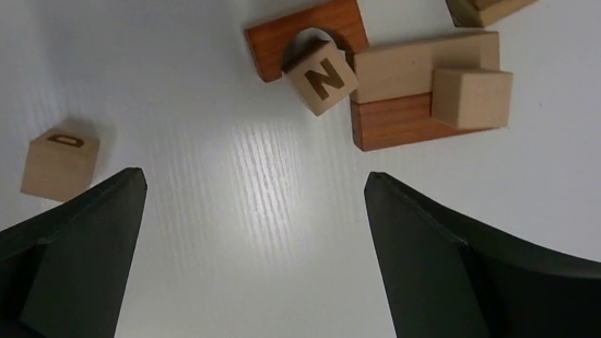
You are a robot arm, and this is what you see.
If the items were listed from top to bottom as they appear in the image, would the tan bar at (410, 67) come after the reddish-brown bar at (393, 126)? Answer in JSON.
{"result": "no"}
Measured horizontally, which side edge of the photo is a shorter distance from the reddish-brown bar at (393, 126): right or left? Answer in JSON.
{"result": "right"}
